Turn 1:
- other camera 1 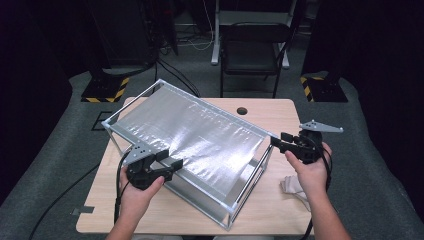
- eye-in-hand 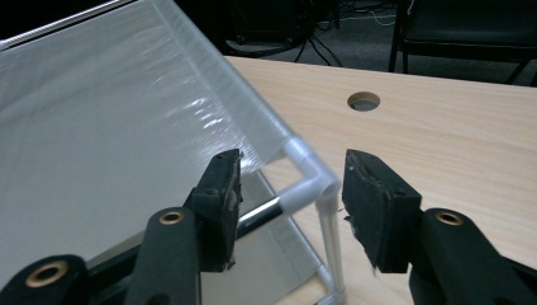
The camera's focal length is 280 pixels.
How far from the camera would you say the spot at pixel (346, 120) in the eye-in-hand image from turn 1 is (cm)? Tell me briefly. Approximately 41.5 centimetres.
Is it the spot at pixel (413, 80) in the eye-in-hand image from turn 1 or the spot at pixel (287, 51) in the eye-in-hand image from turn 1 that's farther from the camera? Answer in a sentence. I think the spot at pixel (287, 51) in the eye-in-hand image from turn 1.
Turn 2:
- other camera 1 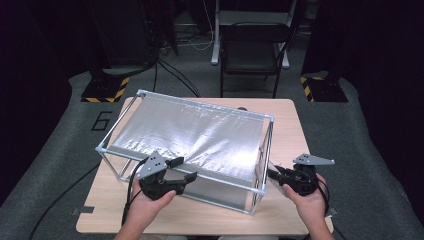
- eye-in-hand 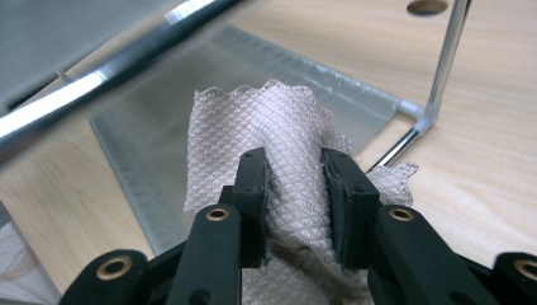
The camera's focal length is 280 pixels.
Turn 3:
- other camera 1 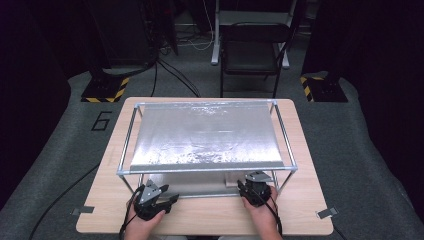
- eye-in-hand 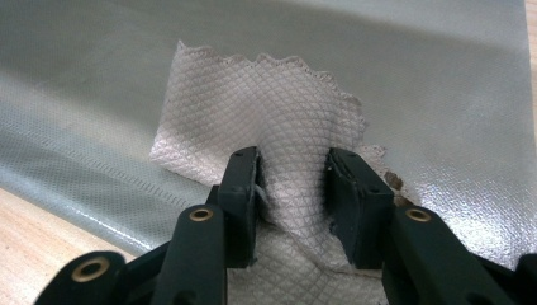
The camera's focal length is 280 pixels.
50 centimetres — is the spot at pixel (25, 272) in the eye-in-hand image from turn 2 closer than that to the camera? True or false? true
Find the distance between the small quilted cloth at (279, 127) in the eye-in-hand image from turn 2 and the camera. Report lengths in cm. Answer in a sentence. It's 12.5 centimetres away.
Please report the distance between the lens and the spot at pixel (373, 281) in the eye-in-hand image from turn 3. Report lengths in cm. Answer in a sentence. It's about 8.0 centimetres away.
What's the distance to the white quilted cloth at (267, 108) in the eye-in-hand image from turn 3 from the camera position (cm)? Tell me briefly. 9.6 centimetres, roughly.
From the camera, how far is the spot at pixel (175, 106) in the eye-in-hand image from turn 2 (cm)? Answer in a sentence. The spot at pixel (175, 106) in the eye-in-hand image from turn 2 sits about 37.1 centimetres away.
